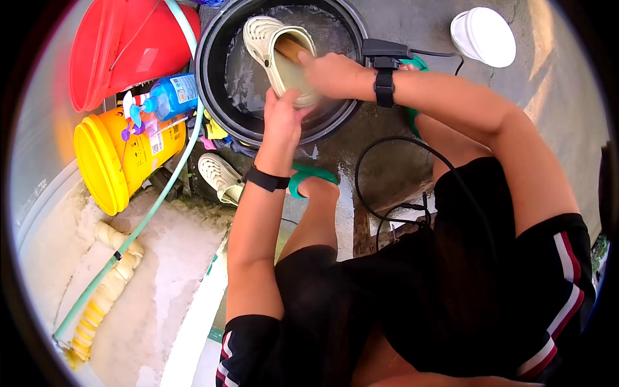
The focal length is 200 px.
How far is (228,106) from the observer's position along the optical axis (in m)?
0.444

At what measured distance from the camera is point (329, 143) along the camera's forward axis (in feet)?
2.021

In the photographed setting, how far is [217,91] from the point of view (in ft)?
1.352

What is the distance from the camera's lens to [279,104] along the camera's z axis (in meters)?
0.310

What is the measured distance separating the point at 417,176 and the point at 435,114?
518 millimetres

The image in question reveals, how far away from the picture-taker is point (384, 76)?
0.716 feet

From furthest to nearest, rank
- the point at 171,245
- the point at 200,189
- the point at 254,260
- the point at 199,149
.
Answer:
the point at 200,189 > the point at 199,149 > the point at 171,245 > the point at 254,260

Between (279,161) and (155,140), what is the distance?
0.464 metres

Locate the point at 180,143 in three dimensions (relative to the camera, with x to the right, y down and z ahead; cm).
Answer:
(-49.7, -18.1, 59.9)

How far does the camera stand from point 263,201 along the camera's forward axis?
1.022ft

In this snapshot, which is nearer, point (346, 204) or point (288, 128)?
point (288, 128)

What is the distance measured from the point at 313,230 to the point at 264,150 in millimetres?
204

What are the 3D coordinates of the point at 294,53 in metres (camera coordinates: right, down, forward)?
(-0.040, -0.290, 0.340)

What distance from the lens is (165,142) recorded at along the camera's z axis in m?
0.505

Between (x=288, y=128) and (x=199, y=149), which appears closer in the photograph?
(x=288, y=128)

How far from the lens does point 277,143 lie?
314 mm

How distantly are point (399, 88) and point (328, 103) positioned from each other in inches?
10.63

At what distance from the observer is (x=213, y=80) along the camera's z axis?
384mm

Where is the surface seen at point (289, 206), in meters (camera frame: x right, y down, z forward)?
(-0.096, 0.060, 0.789)

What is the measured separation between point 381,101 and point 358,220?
1.681 ft

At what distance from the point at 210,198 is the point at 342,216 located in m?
0.582

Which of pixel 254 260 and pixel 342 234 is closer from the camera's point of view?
pixel 254 260

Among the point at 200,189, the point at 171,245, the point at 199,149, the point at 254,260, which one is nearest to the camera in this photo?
the point at 254,260
